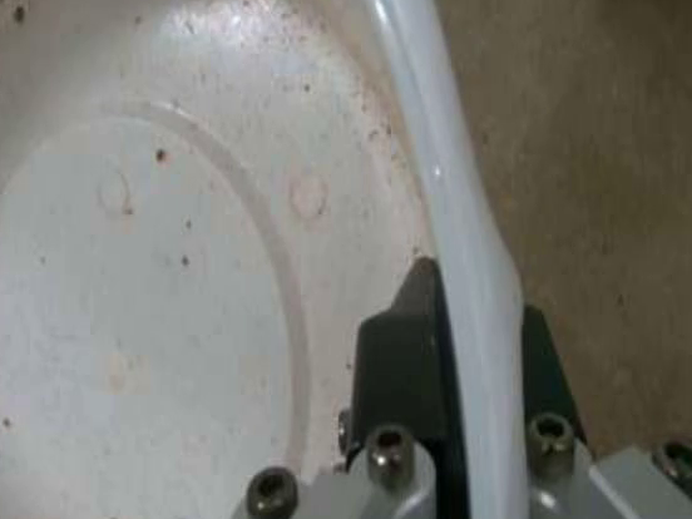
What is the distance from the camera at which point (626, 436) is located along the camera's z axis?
0.628 meters

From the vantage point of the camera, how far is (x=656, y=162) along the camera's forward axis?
1.988 feet

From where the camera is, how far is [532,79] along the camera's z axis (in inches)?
26.32

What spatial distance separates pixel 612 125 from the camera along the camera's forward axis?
62.7 cm

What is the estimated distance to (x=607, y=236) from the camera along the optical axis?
0.633m

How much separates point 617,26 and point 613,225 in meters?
0.156

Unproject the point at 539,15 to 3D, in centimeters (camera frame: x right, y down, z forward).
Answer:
(21.5, -20.2, 66.2)

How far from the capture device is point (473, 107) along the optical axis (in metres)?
0.704

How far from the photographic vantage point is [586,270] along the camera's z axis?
645 mm

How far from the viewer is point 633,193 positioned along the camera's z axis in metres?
0.618

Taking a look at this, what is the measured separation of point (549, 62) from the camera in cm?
65.8

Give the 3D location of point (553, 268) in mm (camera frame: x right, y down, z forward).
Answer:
(229, 8, 663)

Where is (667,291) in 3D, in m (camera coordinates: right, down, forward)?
(0.329, 0.025, 0.605)
